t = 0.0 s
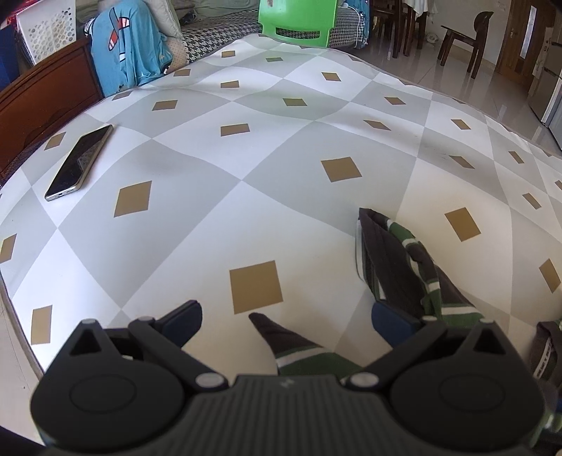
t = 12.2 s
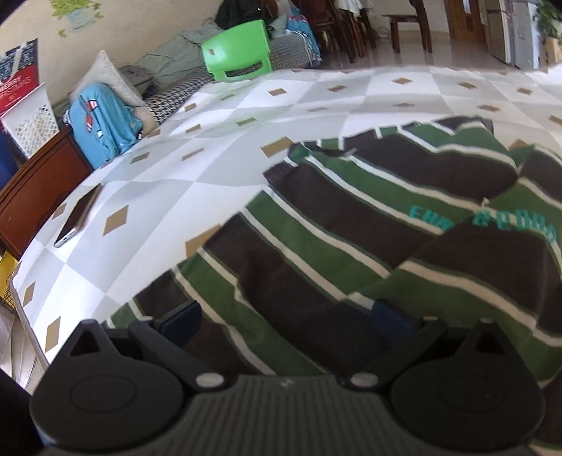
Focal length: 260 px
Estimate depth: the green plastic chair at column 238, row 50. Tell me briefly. About 30 in from the camera.
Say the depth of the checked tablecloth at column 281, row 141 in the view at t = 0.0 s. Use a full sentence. The checked tablecloth at column 281, row 141 in the view at t = 0.0 s sits about 14 in away.
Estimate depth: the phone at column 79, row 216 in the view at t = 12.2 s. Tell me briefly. It's roughly 14 in from the lens.
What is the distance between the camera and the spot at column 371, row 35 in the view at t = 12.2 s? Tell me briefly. About 91 in from the camera.
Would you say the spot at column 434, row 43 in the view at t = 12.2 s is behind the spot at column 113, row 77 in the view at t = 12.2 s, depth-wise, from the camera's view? Yes.
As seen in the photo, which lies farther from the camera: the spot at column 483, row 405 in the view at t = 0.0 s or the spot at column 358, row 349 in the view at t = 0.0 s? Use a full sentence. The spot at column 358, row 349 in the view at t = 0.0 s is further away.
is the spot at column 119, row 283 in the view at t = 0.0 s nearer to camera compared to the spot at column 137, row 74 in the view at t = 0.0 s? Yes.
